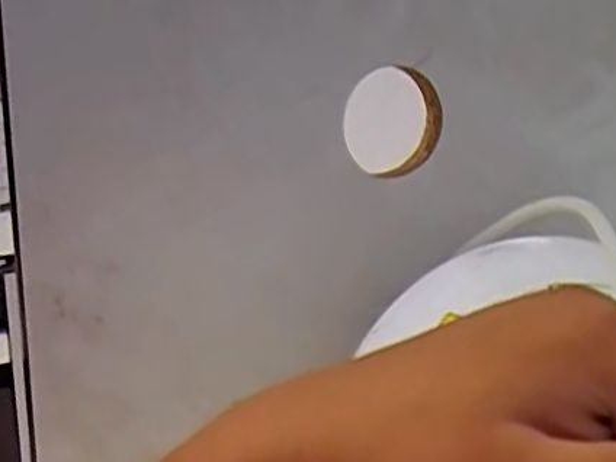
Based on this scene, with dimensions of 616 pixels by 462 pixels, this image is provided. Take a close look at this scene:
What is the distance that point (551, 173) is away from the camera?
0.54m

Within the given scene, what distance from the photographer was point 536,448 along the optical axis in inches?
6.73

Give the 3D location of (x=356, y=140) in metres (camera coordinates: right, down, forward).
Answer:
(0.026, -0.049, 0.465)

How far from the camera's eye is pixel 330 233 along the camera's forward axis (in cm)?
47.0

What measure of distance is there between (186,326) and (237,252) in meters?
0.06

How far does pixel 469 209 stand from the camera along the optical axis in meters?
0.53

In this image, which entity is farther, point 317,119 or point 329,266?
point 329,266

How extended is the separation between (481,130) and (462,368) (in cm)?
33.3

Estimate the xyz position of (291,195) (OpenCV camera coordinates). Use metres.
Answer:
(-0.008, -0.017, 0.426)

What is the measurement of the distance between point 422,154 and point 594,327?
0.31 meters

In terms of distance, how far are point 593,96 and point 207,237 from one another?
0.27 metres

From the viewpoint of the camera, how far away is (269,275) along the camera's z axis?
469 mm

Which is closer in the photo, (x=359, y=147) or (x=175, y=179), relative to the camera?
(x=175, y=179)

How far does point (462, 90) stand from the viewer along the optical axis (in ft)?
1.57

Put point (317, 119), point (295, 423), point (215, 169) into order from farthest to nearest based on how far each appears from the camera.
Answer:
point (317, 119)
point (215, 169)
point (295, 423)

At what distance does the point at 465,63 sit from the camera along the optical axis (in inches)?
18.50

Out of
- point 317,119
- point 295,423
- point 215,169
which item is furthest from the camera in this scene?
point 317,119

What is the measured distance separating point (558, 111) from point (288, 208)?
0.645ft

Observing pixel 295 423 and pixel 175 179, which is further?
pixel 175 179

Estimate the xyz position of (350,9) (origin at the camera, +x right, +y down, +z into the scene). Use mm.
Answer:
(22, -116, 453)

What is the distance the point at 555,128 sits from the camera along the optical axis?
53.0 centimetres

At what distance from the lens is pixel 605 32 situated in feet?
1.69

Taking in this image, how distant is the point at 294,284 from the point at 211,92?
16.4 centimetres
